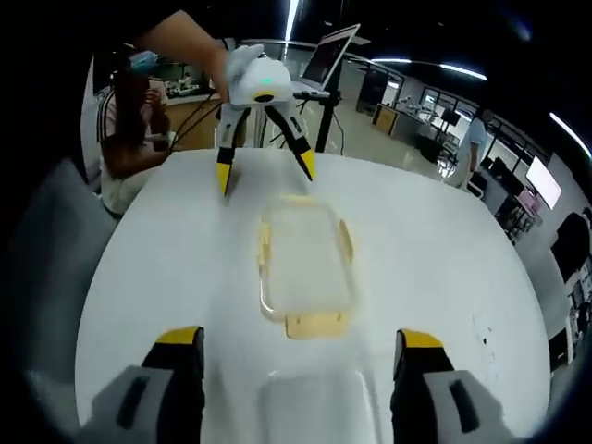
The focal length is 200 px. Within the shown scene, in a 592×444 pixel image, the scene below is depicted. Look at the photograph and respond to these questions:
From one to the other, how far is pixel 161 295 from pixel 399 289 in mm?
293

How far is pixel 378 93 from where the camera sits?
402.8 cm

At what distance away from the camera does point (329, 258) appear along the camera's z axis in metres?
0.243

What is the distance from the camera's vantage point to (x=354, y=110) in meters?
4.675

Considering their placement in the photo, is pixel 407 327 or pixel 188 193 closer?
pixel 407 327

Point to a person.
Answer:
[129, 120]

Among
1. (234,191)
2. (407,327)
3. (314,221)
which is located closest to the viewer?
(407,327)

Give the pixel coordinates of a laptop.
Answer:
(333, 51)

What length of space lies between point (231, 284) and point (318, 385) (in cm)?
13.9

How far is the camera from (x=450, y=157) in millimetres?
3247

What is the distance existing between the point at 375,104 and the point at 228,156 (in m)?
5.908

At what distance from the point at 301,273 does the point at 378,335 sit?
0.382ft

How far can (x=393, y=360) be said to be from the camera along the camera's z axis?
0.536 ft

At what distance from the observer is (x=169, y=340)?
0.074 m

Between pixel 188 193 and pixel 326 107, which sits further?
pixel 326 107

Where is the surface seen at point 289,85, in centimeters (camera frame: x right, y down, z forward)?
(-1.0, -17.4, 17.4)

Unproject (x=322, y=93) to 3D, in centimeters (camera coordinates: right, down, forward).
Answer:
(6.5, -37.4, 40.4)

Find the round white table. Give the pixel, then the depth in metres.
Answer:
(166, 268), 0.195 metres

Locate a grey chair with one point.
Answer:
(46, 240)

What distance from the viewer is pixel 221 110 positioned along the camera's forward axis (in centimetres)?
21.2

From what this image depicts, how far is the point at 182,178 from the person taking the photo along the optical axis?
0.317m
